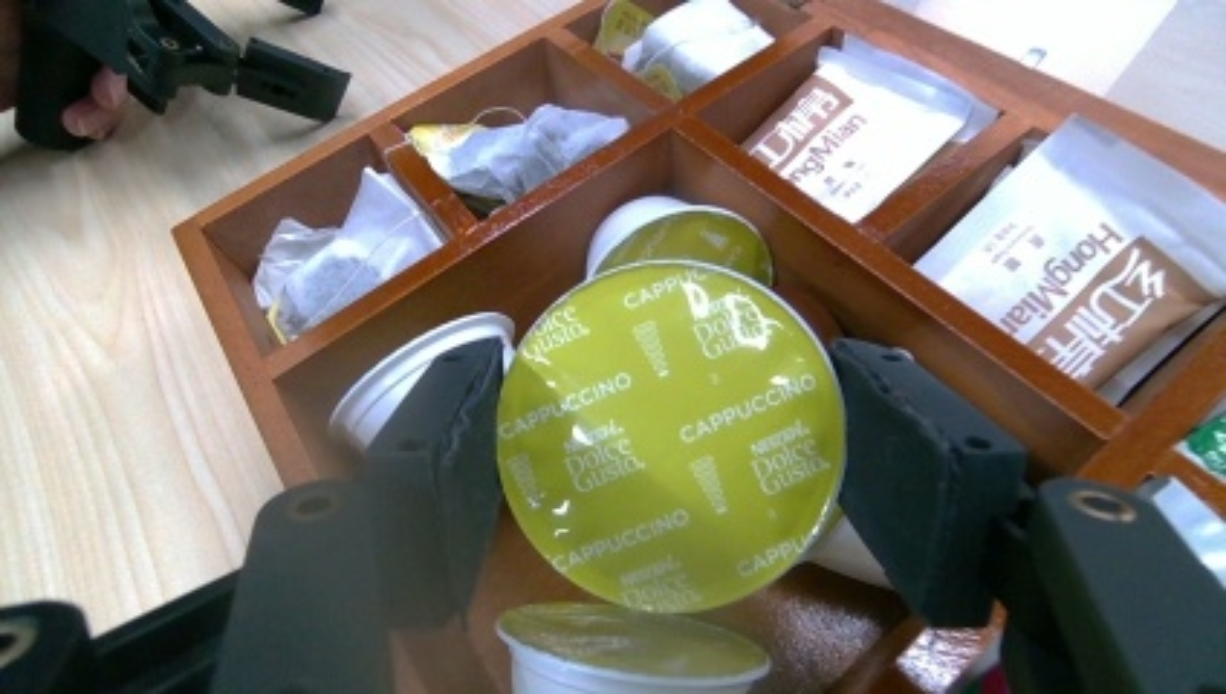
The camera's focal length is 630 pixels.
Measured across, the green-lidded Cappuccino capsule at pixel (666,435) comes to 4.8cm.
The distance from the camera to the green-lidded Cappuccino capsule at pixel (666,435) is 8.7cm.
